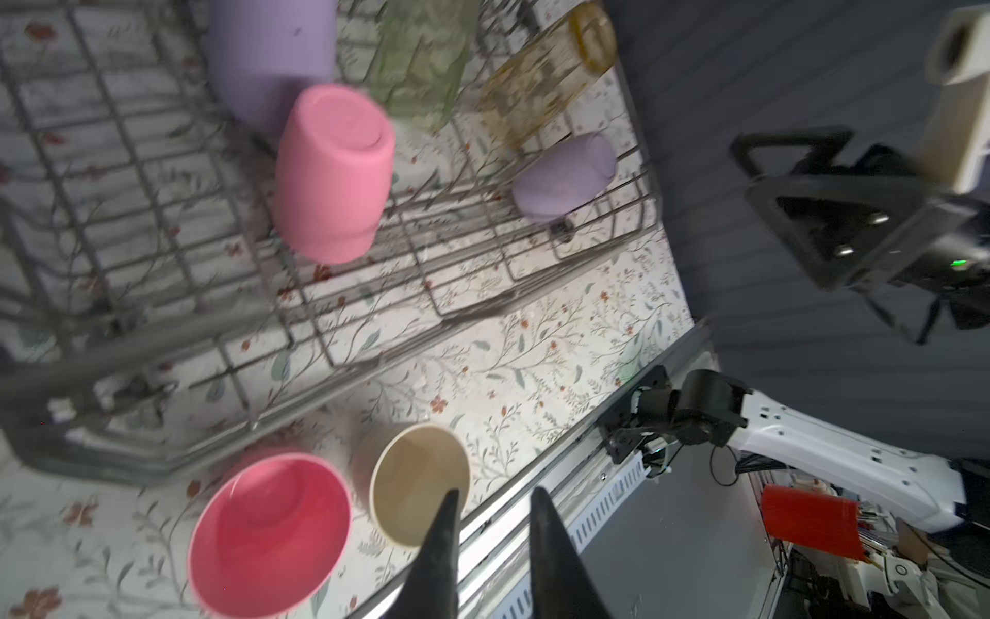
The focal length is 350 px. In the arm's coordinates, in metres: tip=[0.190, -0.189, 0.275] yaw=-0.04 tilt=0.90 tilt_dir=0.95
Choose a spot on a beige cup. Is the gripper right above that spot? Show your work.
Beige cup: pixel (410, 460)
Where the gripper would land: (325, 435)
Gap right in the picture ≈ 0.069 m
Gap up in the picture ≈ -0.022 m
Picture right, in the arm's axes = (cos(yaw), sin(yaw)) = (cos(-0.04), sin(-0.04)) = (0.999, -0.040)
Picture up, in the arm's axes = (-sin(yaw), cos(yaw)) = (0.040, 0.999)
Move = gap right × picture right + gap up × picture up = 0.069 × (0.999, -0.040) + (-0.022) × (0.040, 0.999) = (0.068, -0.025) m
New position = tip + move = (0.190, -0.189) + (0.068, -0.025) = (0.258, -0.214) m
Distance to move = √(0.068² + (-0.025)²) = 0.072 m
Lined up (within 0.02 m)? 0.072 ≥ 0.02, so no
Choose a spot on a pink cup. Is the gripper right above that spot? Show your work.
Pink cup: pixel (338, 138)
Where the gripper would land: (325, 435)
Gap right in the picture ≈ -0.035 m (measured in the arm's xy plane; from this camera angle, the point appears right of the landing spot)
Gap up in the picture ≈ 0.171 m
Picture right, in the arm's axes = (cos(yaw), sin(yaw)) = (cos(-0.04), sin(-0.04)) = (0.999, -0.040)
Picture up, in the arm's axes = (-sin(yaw), cos(yaw)) = (0.040, 0.999)
Move = gap right × picture right + gap up × picture up = -0.035 × (0.999, -0.040) + 0.171 × (0.040, 0.999) = (-0.028, 0.172) m
New position = tip + move = (0.190, -0.189) + (-0.028, 0.172) = (0.162, -0.017) m
Distance to move = √((-0.028)² + 0.172²) = 0.174 m
Lined up (within 0.02 m)? 0.174 ≥ 0.02, so no
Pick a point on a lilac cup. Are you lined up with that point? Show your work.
Lilac cup: pixel (562, 181)
Where the gripper would land: (325, 435)
Gap right in the picture ≈ 0.190 m
Gap up in the picture ≈ 0.242 m
Picture right, in the arm's axes = (cos(yaw), sin(yaw)) = (cos(-0.04), sin(-0.04)) = (0.999, -0.040)
Picture up, in the arm's axes = (-sin(yaw), cos(yaw)) = (0.040, 0.999)
Move = gap right × picture right + gap up × picture up = 0.190 × (0.999, -0.040) + 0.242 × (0.040, 0.999) = (0.199, 0.234) m
New position = tip + move = (0.190, -0.189) + (0.199, 0.234) = (0.389, 0.045) m
Distance to move = √(0.199² + 0.234²) = 0.307 m
Lined up (within 0.02 m)? 0.307 ≥ 0.02, so no
